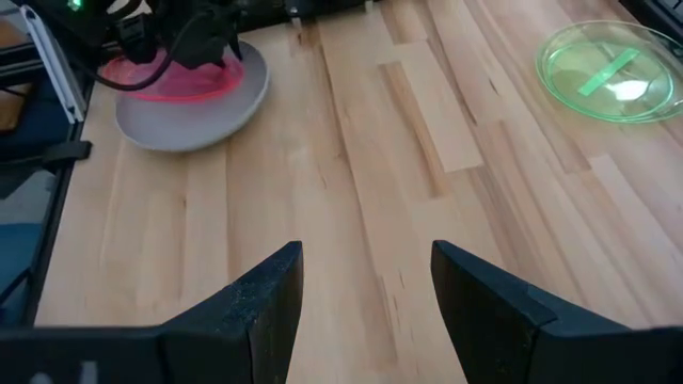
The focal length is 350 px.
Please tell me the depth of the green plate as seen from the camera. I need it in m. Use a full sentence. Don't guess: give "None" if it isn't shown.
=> In camera coordinates, the green plate has a depth of 0.392 metres.
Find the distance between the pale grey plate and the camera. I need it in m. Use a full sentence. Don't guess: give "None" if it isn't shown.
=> Measured from the camera, the pale grey plate is 0.440 metres away.
